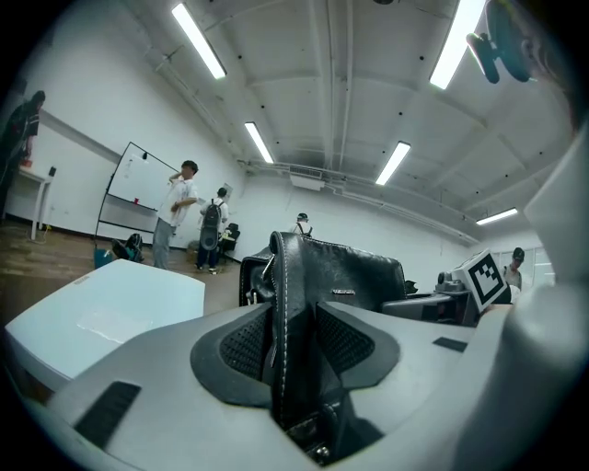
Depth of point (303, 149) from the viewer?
10.6 ft
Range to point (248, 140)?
10.9 ft
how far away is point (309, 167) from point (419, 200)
12.1 ft
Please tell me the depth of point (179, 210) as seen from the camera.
5.1 ft
